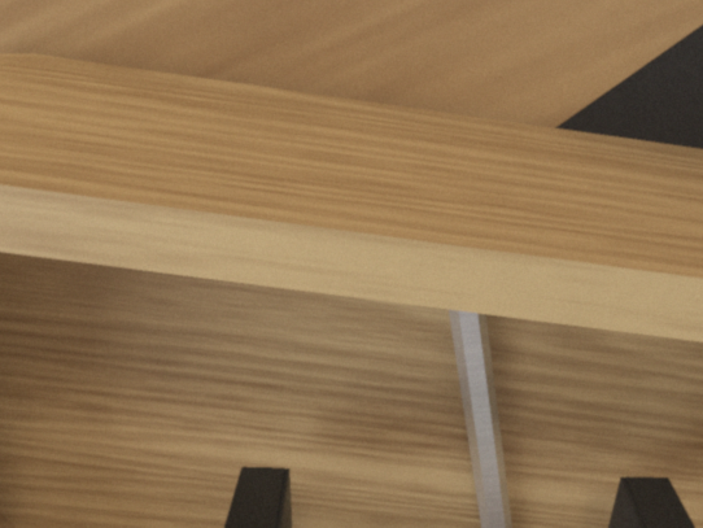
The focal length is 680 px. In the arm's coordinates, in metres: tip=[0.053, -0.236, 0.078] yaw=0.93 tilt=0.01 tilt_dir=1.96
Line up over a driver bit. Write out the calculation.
Driver bit: pixel (481, 417)
Going straight down, the gripper lands at: (444, 443)
Error right in the image ≈ 0.006 m
Error up in the image ≈ 0.013 m
Image right, in the arm's axes = (cos(yaw), sin(yaw)) = (cos(0.93), sin(0.93)) = (0.598, 0.802)
Image up, in the arm's axes = (-sin(yaw), cos(yaw)) = (-0.802, 0.598)
Move = error right × image right + error up × image up = 0.006 × (0.598, 0.802) + 0.013 × (-0.802, 0.598) = (-0.007, 0.013) m
New position = tip + move = (0.053, -0.236) + (-0.007, 0.013) = (0.046, -0.223) m
Distance to move = √((-0.007)² + 0.013²) = 0.015 m
Lined up already (within 0.02 m)? 0.015 < 0.02, so yes
